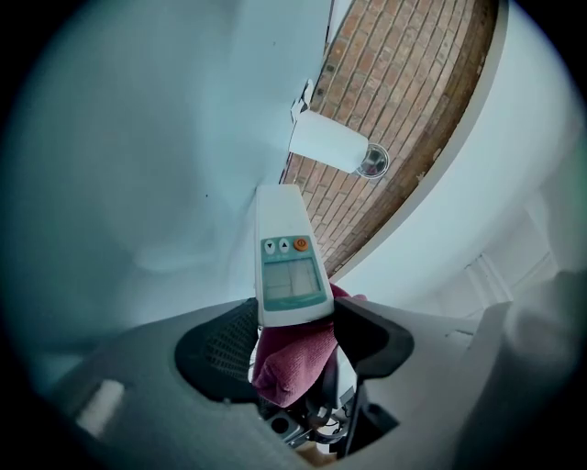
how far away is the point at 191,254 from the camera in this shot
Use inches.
3.2

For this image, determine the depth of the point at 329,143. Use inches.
13.6

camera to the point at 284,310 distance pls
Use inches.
3.4

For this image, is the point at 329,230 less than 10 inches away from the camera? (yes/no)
No.

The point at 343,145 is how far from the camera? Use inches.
13.5

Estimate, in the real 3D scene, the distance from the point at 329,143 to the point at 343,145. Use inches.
1.6

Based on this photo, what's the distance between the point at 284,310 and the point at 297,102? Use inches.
13.2

